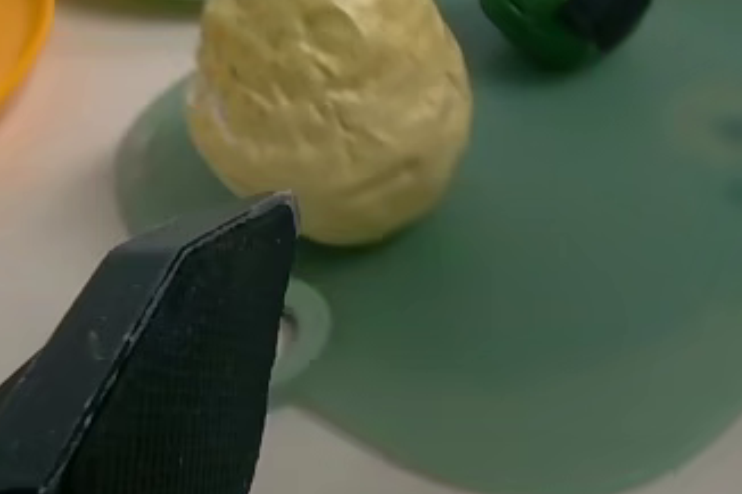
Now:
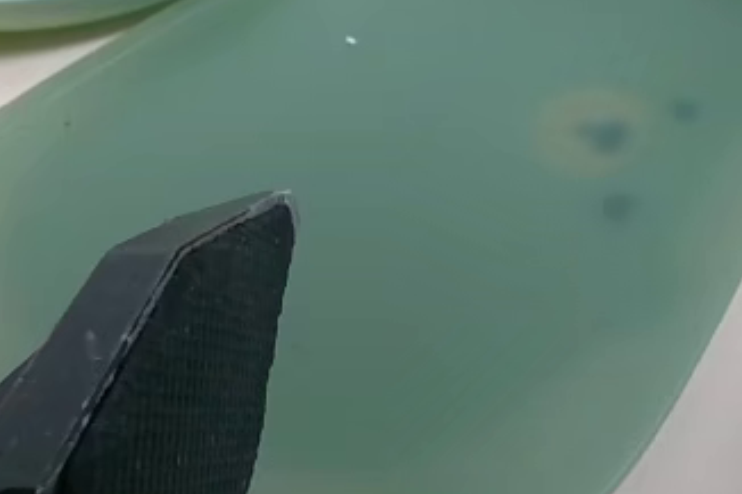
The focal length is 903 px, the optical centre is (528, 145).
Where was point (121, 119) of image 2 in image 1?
hidden
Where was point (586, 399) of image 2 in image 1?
[699, 353]
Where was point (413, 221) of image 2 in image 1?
[552, 187]
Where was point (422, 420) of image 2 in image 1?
[550, 353]
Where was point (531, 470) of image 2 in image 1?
[645, 406]
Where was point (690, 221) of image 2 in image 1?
out of view
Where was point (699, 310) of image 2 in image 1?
out of view
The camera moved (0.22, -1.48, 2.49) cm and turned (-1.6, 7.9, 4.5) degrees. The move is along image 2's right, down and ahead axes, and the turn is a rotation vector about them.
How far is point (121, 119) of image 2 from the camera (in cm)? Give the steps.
Same point in image 1: hidden, so can't triangulate
Depth ≈ 26.5 cm
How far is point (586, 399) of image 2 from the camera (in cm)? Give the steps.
Same point in image 1: (699, 353)
Lens distortion: small
Corrected for the turn = (699, 353) rotated by (1.6, -7.9, -4.5) degrees = (586, 314)
Disparity in y = 314 − 399 = -85 px
Pixels from centre = 314 − 145 = 169 px
Depth = (focal length × move down − pixels from centre × move ahead) ÷ disparity = (903 × (-1.48) − 169 × 2.49) ÷ (-85) = (-1336.44 − 420.81) ÷ (-85) = -1757.25 ÷ (-85) = 20.7 cm
